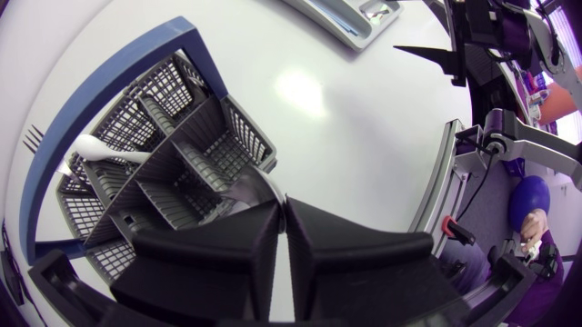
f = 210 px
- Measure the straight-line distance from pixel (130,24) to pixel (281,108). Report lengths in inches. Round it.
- Straight line: 15 in.
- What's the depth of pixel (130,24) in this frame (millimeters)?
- It's roughly 292 mm from the lens.
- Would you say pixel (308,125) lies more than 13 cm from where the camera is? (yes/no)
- yes
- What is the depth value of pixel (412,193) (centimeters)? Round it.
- Pixel (412,193) sits about 30 cm away.
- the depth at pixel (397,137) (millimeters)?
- 320 mm from the camera.
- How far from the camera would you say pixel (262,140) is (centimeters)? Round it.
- I'd say 17 cm.
